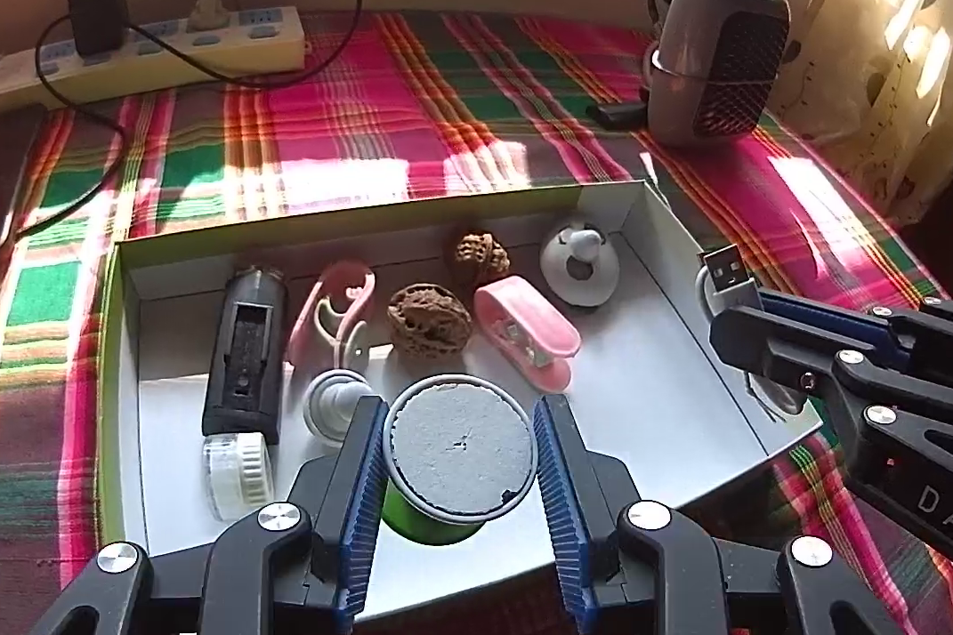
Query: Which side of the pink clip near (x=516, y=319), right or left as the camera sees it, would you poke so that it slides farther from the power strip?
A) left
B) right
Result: A)
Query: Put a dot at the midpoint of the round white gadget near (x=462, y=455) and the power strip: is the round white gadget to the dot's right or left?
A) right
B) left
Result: A)
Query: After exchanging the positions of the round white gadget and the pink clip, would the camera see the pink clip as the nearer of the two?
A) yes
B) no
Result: A)
